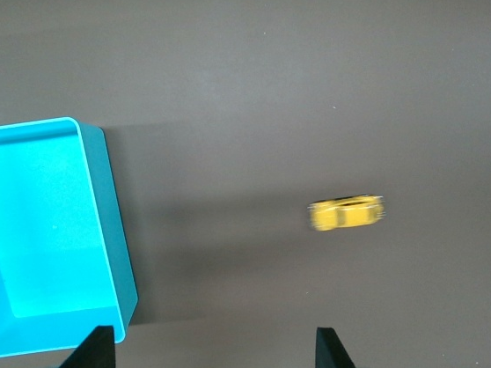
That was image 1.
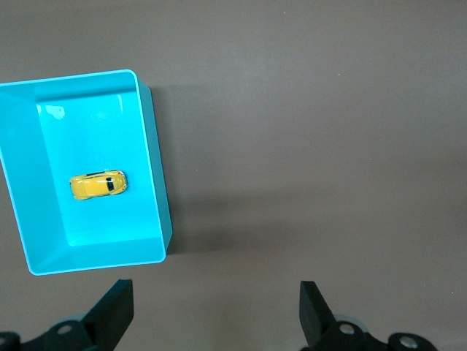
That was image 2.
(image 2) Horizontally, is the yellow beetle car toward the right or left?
left
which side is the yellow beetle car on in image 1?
right
